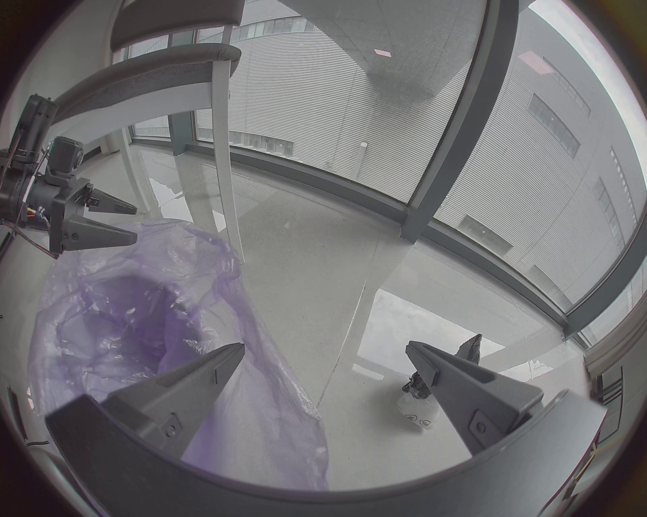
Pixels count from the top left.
**Question:** In this picture, how far from the camera is the spot at (x=417, y=400), in mm? Just the number.
**Answer:** 247

**Question:** Compute the norm of the vector from the spot at (x=425, y=368) to the spot at (x=417, y=388). Report lengths in mm. Just the number.
**Answer:** 284

**Question:** Quick check: how far is the spot at (x=417, y=400) from the spot at (x=297, y=413), in mm? Just the number.
**Answer:** 223

**Question:** please estimate depth for the spot at (x=457, y=374)
Report lengths in mm. Just the number.
**Answer:** 49

**Question:** Distance of the spot at (x=278, y=358) from the lens, in mm? Just the number.
**Answer:** 306

**Question:** Range to the spot at (x=289, y=383), in mm? Just the number.
**Answer:** 279

**Question:** Please report the distance between the lens and the spot at (x=417, y=388). Report lengths in mm. Just the number.
**Answer:** 249

**Question:** Please determine how far apart the spot at (x=278, y=358) and the spot at (x=457, y=374) are. Report lengths in mm. Just the number.
**Answer:** 327

